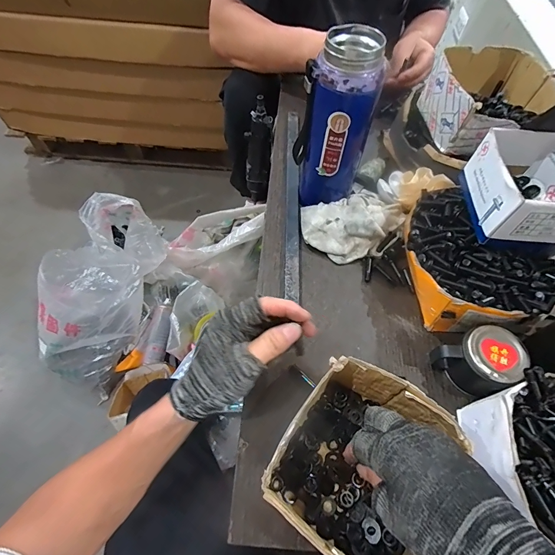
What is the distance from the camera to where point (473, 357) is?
1.125 feet

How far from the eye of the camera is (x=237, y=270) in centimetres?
70.2

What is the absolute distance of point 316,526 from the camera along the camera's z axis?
303mm

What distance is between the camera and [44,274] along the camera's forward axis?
0.83 m

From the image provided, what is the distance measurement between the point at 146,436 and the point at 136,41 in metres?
1.24

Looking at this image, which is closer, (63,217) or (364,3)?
(364,3)

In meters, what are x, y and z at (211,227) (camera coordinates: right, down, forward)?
(-0.154, -0.116, 0.776)

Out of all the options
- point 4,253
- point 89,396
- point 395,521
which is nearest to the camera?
point 395,521

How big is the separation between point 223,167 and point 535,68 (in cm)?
118.9

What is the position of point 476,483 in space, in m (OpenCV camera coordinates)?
(0.131, 0.135, 0.218)

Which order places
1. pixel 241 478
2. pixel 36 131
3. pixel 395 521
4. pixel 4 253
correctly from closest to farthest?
pixel 395 521 → pixel 241 478 → pixel 4 253 → pixel 36 131

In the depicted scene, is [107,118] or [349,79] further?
[107,118]

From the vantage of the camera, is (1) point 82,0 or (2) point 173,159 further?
(2) point 173,159

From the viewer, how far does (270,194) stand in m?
0.53

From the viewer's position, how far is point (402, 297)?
438 mm

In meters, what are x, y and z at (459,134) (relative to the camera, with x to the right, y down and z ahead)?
(0.253, -0.199, 0.462)

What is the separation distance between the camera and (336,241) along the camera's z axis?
458 millimetres

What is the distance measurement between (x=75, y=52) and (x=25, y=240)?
65.7 centimetres

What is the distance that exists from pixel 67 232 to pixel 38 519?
1.14 metres

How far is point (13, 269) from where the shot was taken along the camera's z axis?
119.4 centimetres

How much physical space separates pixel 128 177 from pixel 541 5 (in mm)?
1425

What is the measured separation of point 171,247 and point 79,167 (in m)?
0.98

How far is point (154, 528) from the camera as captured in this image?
468mm
